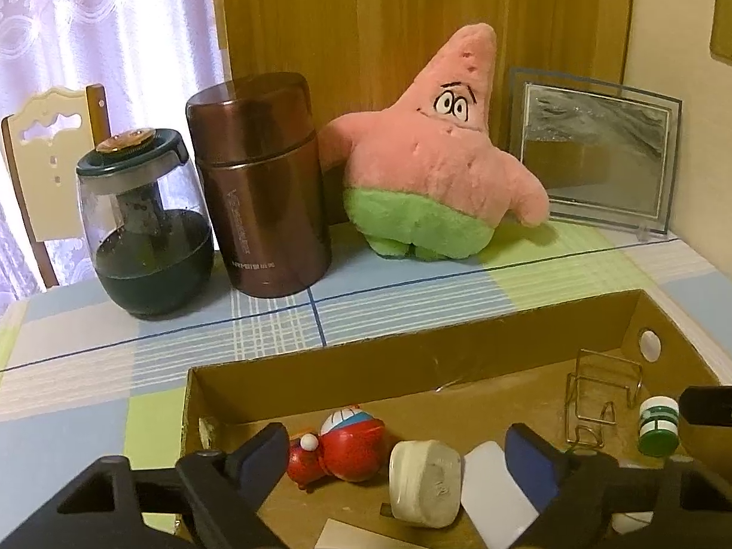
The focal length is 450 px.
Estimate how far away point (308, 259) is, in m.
0.406
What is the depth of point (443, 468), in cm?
23.8
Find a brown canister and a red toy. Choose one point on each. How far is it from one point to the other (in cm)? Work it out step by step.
Brown canister: at (253, 129), depth ≈ 31.6 cm
Red toy: at (349, 448), depth ≈ 24.1 cm
Gap across the image ≈ 23.8 cm
Depth gap = 31.6 − 24.1 = 7.5 cm
Straight-line distance = √(gap across the image² + depth gap²) = √(23.8² + 7.5²) = 25.0 cm
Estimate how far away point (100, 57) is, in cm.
84.0
